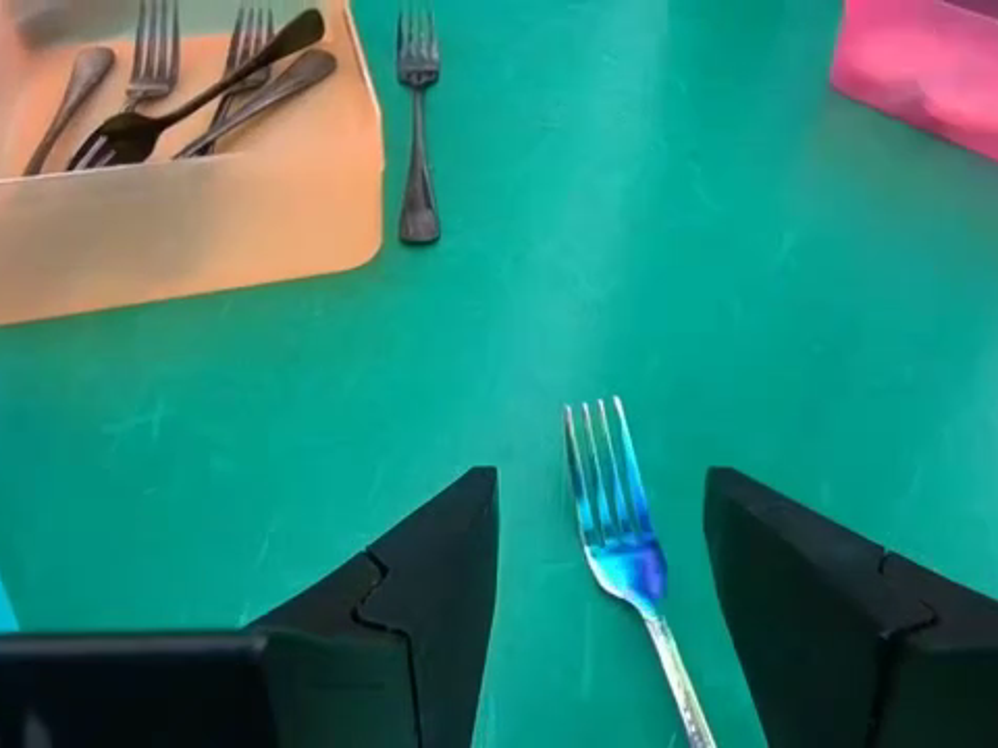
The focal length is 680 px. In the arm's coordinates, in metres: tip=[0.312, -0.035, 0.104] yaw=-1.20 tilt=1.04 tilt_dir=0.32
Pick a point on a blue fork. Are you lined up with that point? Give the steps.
Blue fork: at (624, 553)
Going straight down, the gripper lands at: (546, 688)
Error right in the image ~ 0.025 m
Error up in the image ~ 0.041 m
Image right, in the arm's axes = (cos(yaw), sin(yaw)) = (cos(-1.20), sin(-1.20)) = (0.362, -0.932)
Image up, in the arm's axes = (-sin(yaw), cos(yaw)) = (0.932, 0.362)
Move = error right * image right + error up * image up = 0.025 * (0.362, -0.932) + 0.041 * (0.932, 0.362) = (0.047, -0.008) m
New position = tip + move = (0.312, -0.035) + (0.047, -0.008) = (0.359, -0.043) m
Length of the move = sqrt(0.047**2 + (-0.008)**2) = 0.048 m
Lined up (within 0.02 m)? 0.048 >= 0.02, so no
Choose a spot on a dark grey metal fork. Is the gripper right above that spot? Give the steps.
Dark grey metal fork: at (416, 79)
Going straight down, the gripper lands at: (546, 688)
Error right in the image ~ -0.074 m
Error up in the image ~ 0.328 m
Image right, in the arm's axes = (cos(yaw), sin(yaw)) = (cos(-1.20), sin(-1.20)) = (0.362, -0.932)
Image up, in the arm's axes = (-sin(yaw), cos(yaw)) = (0.932, 0.362)
Move = error right * image right + error up * image up = -0.074 * (0.362, -0.932) + 0.328 * (0.932, 0.362) = (0.279, 0.188) m
New position = tip + move = (0.312, -0.035) + (0.279, 0.188) = (0.591, 0.153) m
Length of the move = sqrt(0.279**2 + 0.188**2) = 0.336 m
Lined up (within 0.02 m)? 0.336 >= 0.02, so no
